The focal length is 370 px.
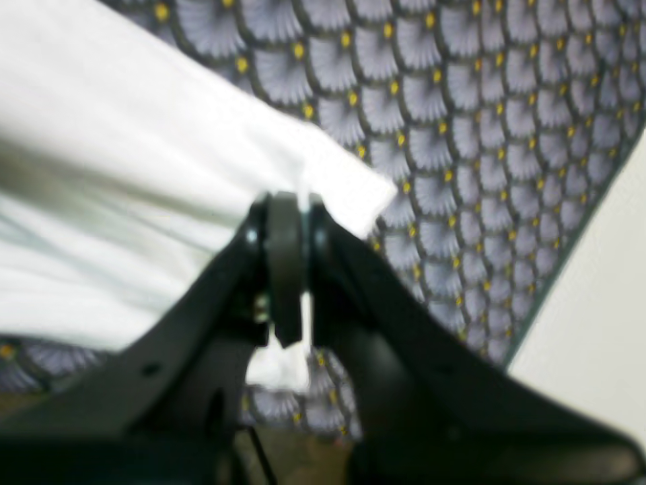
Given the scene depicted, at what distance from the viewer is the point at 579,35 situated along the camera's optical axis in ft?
0.83

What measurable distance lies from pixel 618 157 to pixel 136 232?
35.5 centimetres

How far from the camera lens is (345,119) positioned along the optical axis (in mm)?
194

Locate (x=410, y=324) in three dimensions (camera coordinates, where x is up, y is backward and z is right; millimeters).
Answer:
(-15, -69, 16)

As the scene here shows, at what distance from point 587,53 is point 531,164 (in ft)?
0.27

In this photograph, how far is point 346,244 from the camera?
93 mm

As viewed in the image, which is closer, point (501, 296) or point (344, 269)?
point (344, 269)

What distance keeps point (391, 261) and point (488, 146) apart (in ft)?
0.32

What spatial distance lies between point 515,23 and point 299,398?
0.857 ft

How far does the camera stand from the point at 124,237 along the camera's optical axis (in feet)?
0.48

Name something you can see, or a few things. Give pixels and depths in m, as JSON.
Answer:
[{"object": "T-shirt", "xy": [38, 169], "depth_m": 0.135}]

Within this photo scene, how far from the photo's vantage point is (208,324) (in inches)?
2.66

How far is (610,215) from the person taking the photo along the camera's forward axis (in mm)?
325

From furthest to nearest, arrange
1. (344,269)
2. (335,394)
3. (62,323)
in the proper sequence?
(335,394) > (62,323) > (344,269)

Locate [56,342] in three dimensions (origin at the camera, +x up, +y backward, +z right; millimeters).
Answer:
(-45, -156, -119)

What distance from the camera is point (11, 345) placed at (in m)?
0.15

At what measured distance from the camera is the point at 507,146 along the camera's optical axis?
24.9 cm

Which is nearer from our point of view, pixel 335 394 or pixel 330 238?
pixel 330 238
